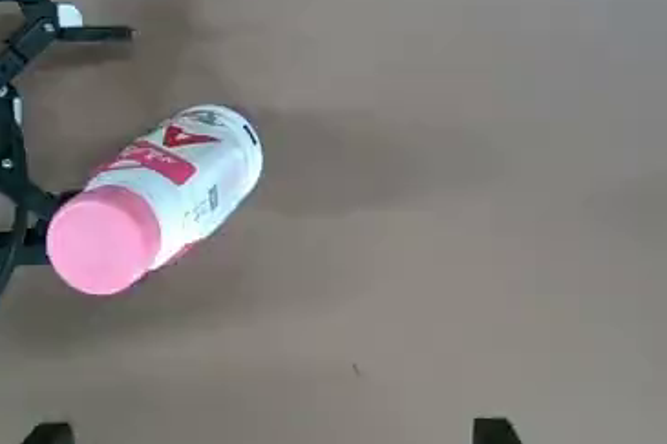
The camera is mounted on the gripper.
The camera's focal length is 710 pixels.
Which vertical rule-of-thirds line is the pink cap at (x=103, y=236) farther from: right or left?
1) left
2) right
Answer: 2) right
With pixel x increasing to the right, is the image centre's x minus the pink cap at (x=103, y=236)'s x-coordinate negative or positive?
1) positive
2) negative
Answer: 1) positive
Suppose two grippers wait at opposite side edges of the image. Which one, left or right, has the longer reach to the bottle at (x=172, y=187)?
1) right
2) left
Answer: 1) right
